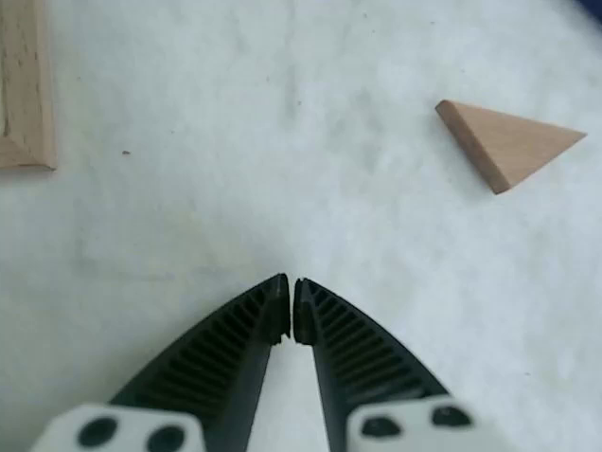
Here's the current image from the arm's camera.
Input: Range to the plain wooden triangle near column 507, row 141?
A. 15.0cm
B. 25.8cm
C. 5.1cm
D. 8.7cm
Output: A
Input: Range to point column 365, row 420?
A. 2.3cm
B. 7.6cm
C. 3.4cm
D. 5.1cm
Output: B
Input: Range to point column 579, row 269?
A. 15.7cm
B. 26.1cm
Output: A
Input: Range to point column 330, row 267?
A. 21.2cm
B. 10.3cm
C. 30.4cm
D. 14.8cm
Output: D
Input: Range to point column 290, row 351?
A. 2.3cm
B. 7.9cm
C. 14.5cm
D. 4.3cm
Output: C
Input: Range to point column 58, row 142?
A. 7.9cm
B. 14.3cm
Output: B
